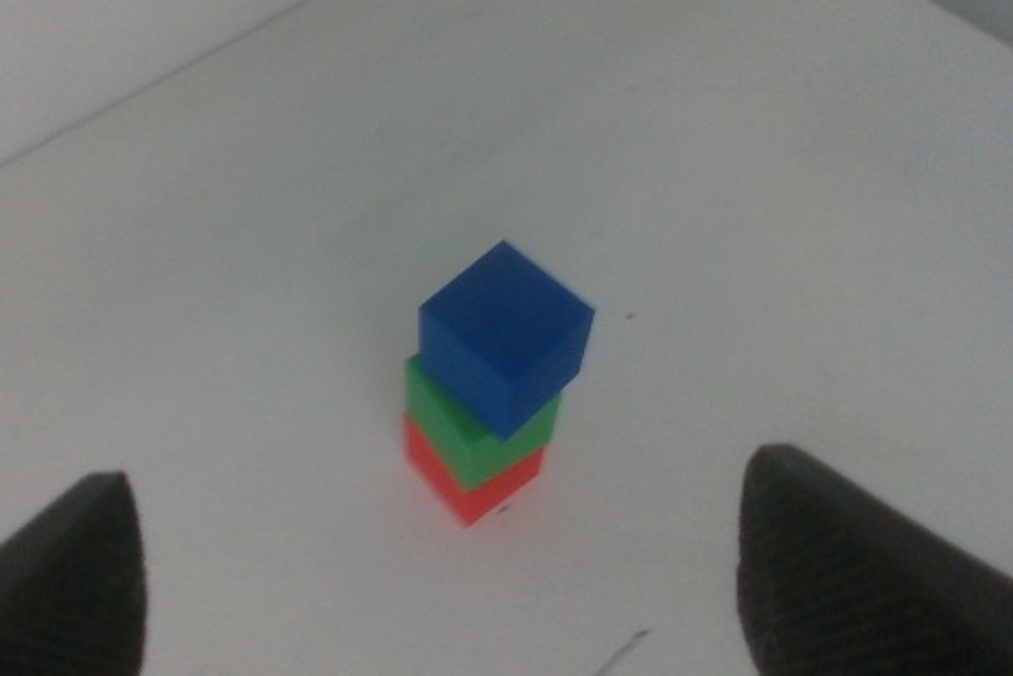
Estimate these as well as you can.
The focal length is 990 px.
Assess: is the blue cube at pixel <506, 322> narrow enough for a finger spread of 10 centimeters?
yes

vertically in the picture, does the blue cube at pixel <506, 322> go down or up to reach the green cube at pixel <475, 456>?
down

